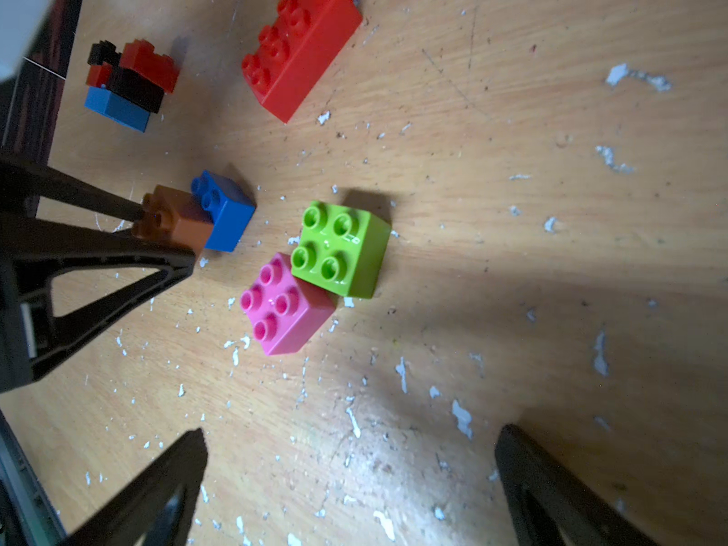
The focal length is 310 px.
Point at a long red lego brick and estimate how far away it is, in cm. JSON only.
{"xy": [312, 29], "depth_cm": 14.7}
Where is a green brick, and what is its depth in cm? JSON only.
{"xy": [345, 235], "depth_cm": 11.3}
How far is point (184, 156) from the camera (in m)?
0.234
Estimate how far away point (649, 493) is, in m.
0.078
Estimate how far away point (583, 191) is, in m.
0.094
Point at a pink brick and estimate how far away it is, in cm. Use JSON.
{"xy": [288, 308], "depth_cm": 12.3}
